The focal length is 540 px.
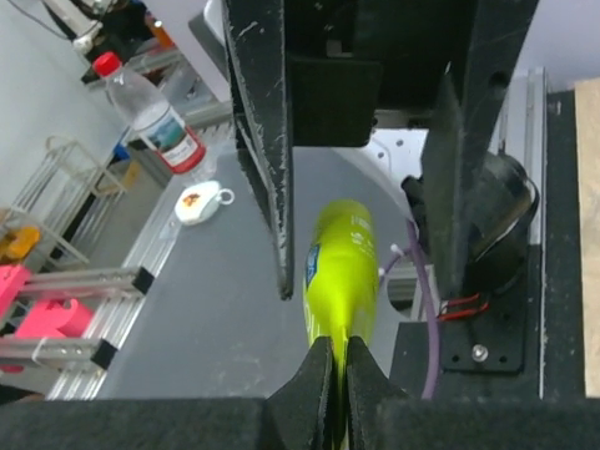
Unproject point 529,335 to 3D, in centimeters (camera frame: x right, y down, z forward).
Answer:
(19.3, 9.3, 44.0)

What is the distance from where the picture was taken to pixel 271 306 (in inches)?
24.06

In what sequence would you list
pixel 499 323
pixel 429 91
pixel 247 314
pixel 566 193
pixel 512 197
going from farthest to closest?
pixel 247 314 → pixel 566 193 → pixel 499 323 → pixel 512 197 → pixel 429 91

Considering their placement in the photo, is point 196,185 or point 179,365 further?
point 196,185

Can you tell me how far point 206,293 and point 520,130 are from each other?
42.4cm

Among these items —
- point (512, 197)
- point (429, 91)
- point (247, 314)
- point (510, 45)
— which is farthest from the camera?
point (247, 314)

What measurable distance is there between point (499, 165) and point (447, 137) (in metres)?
0.214

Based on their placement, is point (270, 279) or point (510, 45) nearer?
point (510, 45)

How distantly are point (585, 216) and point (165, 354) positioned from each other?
1.581 feet

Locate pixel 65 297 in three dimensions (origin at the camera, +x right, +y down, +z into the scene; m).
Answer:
(-0.341, 0.105, 0.826)

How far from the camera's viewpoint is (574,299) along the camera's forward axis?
1.456 feet

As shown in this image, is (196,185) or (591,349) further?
(196,185)

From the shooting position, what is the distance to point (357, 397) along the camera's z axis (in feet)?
0.302

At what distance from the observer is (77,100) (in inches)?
107.84

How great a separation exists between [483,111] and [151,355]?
56.5 cm

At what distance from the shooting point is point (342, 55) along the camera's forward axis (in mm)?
206

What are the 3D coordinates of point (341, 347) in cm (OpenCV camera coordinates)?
(1.0, 2.9, 12.8)

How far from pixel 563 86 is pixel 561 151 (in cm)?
12.9

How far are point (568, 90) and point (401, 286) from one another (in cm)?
31.6

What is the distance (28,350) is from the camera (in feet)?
2.471

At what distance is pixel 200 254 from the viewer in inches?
29.29

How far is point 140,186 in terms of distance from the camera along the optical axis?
269.5 centimetres

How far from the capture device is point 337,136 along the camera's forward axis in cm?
23.7
